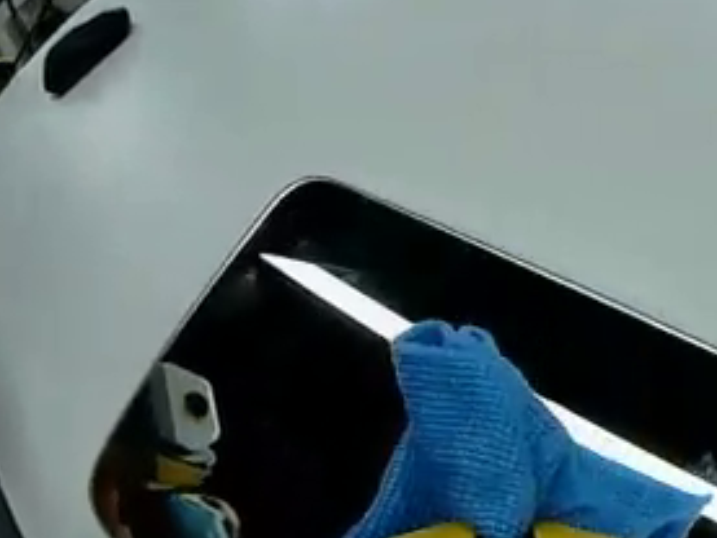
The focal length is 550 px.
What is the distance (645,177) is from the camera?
0.159 metres

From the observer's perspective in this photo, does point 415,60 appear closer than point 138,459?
No

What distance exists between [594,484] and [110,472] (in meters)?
0.173

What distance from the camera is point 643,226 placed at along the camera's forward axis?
0.151 metres

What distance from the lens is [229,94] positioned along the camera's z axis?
11.22 inches

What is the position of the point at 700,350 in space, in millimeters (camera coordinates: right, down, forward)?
(90, 22, 123)

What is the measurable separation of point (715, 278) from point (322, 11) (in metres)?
0.258

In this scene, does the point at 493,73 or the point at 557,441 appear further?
the point at 493,73

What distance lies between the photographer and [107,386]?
0.211 metres

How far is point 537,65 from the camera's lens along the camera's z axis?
20.5 centimetres

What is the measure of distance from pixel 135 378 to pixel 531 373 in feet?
0.504

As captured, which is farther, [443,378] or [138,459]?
[138,459]

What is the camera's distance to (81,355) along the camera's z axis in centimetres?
22.9

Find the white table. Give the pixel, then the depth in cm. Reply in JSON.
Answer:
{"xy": [705, 42], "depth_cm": 17.9}

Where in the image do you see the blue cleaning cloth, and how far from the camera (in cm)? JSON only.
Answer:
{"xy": [472, 430], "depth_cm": 9.8}

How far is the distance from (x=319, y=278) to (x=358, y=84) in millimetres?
104

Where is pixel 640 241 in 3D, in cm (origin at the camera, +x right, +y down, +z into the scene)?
(8.5, -0.9, 14.9)

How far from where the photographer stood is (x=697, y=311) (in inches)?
5.15

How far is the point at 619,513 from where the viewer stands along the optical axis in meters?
0.096

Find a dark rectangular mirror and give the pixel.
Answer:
(296, 332)
